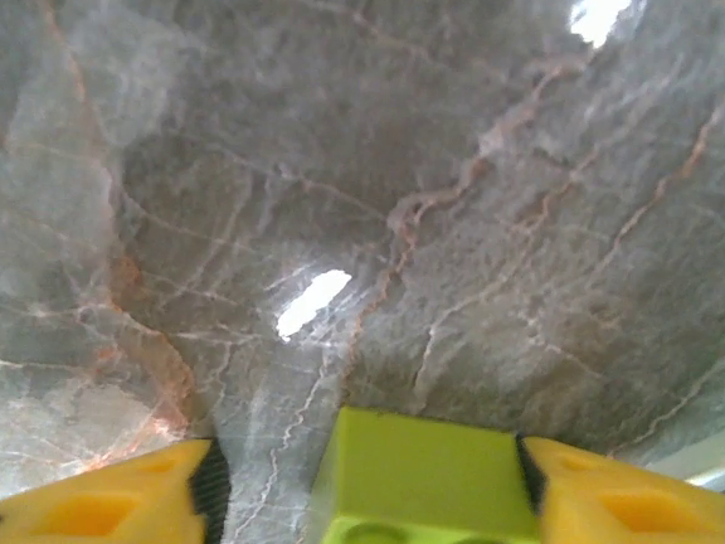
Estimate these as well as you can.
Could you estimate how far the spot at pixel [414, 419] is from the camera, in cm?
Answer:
Estimated at 8.4 centimetres.
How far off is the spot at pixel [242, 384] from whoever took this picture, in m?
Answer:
Roughly 0.080 metres from the viewpoint.
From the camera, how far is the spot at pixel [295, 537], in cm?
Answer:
Depth: 11.2 centimetres.
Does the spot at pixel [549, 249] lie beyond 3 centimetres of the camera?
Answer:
yep
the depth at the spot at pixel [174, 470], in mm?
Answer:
Estimated at 75 millimetres.
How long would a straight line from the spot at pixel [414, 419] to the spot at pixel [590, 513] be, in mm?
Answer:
They're about 30 millimetres apart.
